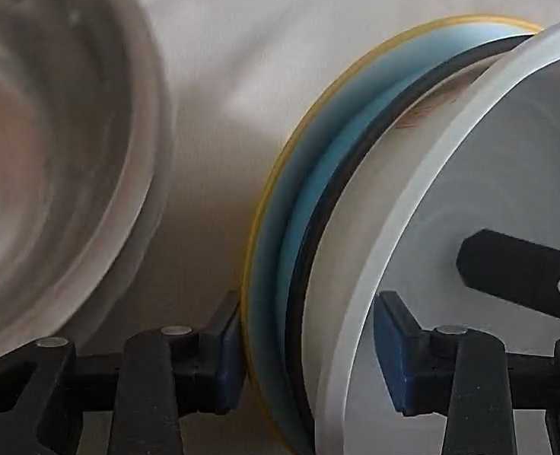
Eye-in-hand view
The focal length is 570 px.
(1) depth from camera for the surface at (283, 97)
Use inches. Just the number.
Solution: 9
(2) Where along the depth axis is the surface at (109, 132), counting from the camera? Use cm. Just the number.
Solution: 17
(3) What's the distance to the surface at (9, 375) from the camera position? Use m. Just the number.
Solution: 0.08
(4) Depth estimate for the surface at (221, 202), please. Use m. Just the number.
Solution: 0.21
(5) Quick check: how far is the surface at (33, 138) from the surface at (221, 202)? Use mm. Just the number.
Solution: 72
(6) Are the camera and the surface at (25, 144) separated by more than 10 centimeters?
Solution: Yes.
